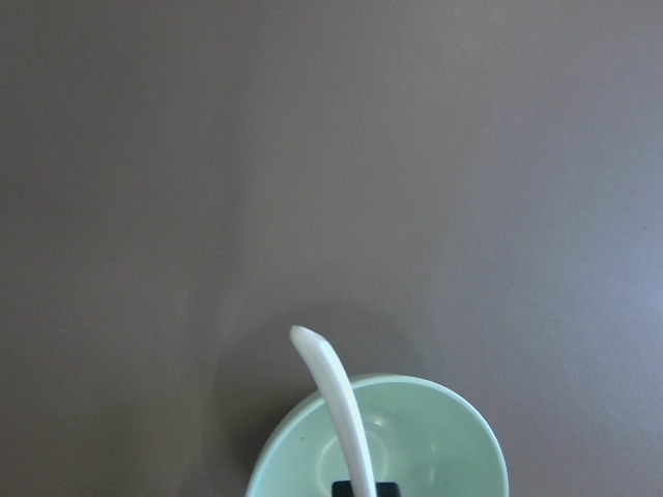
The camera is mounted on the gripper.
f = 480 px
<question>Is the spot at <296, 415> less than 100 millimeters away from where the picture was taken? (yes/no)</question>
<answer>No.</answer>
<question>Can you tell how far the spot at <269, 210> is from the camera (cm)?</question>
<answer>27 centimeters.</answer>
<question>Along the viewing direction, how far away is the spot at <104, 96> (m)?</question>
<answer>0.25 meters.</answer>
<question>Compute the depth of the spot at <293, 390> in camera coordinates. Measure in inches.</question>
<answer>11 inches.</answer>
